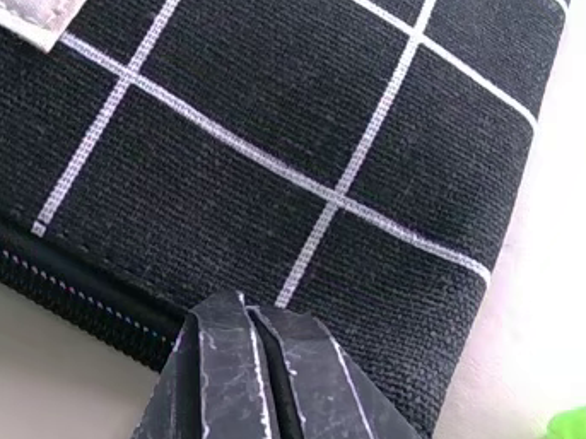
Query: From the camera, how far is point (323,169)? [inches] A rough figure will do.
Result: Somewhere near 4 in.
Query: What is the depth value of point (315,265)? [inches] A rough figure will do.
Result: It's roughly 4 in from the lens.
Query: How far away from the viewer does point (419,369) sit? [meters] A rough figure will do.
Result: The depth is 0.10 m.
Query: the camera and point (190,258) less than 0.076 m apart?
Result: no
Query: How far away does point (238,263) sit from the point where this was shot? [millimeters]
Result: The camera is 100 mm from point (238,263).
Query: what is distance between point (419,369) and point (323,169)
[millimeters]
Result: Roughly 34 mm.
